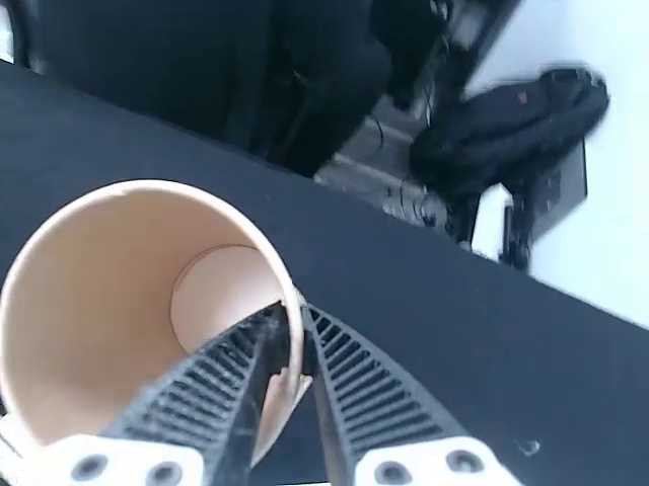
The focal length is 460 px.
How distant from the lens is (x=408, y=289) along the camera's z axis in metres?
0.430

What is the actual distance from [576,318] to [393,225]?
0.196 metres

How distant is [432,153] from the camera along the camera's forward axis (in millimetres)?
1191

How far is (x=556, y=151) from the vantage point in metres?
1.030

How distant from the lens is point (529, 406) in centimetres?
39.5

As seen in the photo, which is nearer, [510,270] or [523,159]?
[510,270]

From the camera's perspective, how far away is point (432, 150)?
1192 millimetres

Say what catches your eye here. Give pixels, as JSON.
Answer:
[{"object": "top cup", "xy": [113, 294]}]

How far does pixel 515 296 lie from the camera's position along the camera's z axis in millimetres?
447

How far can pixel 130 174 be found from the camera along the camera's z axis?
43.8cm

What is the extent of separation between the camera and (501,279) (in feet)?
1.490

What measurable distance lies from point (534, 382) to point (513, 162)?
808mm

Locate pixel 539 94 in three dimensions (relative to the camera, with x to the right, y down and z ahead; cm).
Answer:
(50.2, -32.3, 105.0)

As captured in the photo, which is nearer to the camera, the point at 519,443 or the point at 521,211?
the point at 519,443

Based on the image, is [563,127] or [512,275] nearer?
[512,275]

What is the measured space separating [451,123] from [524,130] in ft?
0.590

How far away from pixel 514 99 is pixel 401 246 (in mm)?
792

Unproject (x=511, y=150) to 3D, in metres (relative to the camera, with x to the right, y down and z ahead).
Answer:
(0.449, -0.202, 1.078)
